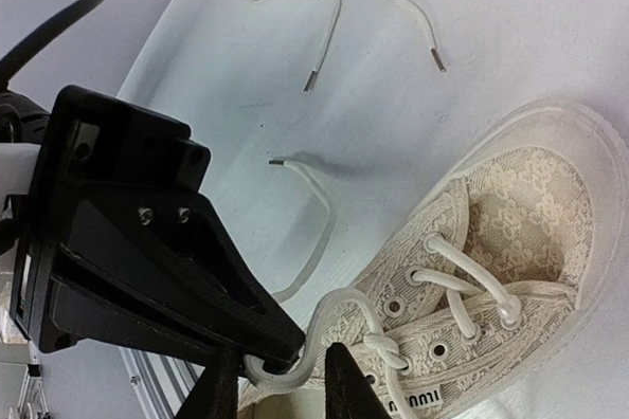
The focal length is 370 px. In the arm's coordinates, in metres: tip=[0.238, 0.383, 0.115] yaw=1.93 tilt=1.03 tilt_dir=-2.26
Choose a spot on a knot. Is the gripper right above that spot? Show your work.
Knot: at (382, 344)
Going straight down, the gripper lands at: (298, 354)
Error right in the image ≈ 0.004 m
Error up in the image ≈ -0.001 m
Image right, in the arm's axes = (cos(yaw), sin(yaw)) = (cos(1.93), sin(1.93)) = (-0.352, 0.936)
Image up, in the arm's axes = (-sin(yaw), cos(yaw)) = (-0.936, -0.352)
Move = error right × image right + error up × image up = 0.004 × (-0.352, 0.936) + (-0.001) × (-0.936, -0.352) = (0.000, 0.004) m
New position = tip + move = (0.238, 0.383) + (0.000, 0.004) = (0.238, 0.387) m
Distance to move = √(0.000² + 0.004²) = 0.004 m
Lined up (within 0.02 m)? 0.004 < 0.02, so yes
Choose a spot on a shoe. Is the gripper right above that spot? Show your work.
Shoe: at (521, 231)
Going straight down, the gripper lands at: (298, 354)
Error right in the image ≈ 0.060 m
Error up in the image ≈ 0.038 m
Image right, in the arm's axes = (cos(yaw), sin(yaw)) = (cos(1.93), sin(1.93)) = (-0.352, 0.936)
Image up, in the arm's axes = (-sin(yaw), cos(yaw)) = (-0.936, -0.352)
Move = error right × image right + error up × image up = 0.060 × (-0.352, 0.936) + 0.038 × (-0.936, -0.352) = (-0.057, 0.043) m
New position = tip + move = (0.238, 0.383) + (-0.057, 0.043) = (0.181, 0.426) m
Distance to move = √((-0.057)² + 0.043²) = 0.071 m
Lined up (within 0.02 m)? 0.071 ≥ 0.02, so no
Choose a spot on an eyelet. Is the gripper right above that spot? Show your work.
Eyelet: at (394, 305)
Going straight down, the gripper lands at: (298, 354)
Error right in the image ≈ 0.005 m
Error up in the image ≈ 0.014 m
Image right, in the arm's axes = (cos(yaw), sin(yaw)) = (cos(1.93), sin(1.93)) = (-0.352, 0.936)
Image up, in the arm's axes = (-sin(yaw), cos(yaw)) = (-0.936, -0.352)
Move = error right × image right + error up × image up = 0.005 × (-0.352, 0.936) + 0.014 × (-0.936, -0.352) = (-0.015, 0.000) m
New position = tip + move = (0.238, 0.383) + (-0.015, 0.000) = (0.223, 0.383) m
Distance to move = √((-0.015)² + 0.000²) = 0.015 m
Lined up (within 0.02 m)? 0.015 < 0.02, so yes
